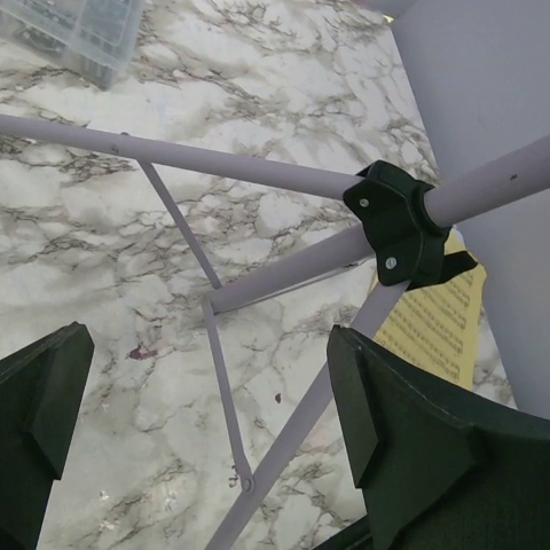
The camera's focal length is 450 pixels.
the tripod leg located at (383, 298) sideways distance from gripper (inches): right: 3.2
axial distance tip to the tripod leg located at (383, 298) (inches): 2.0
